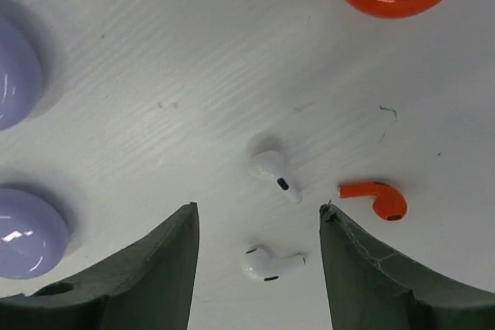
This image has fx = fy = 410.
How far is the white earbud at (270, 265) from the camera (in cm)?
21.3
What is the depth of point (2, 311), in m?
0.04
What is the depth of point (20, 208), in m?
0.18
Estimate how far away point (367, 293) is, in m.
0.08
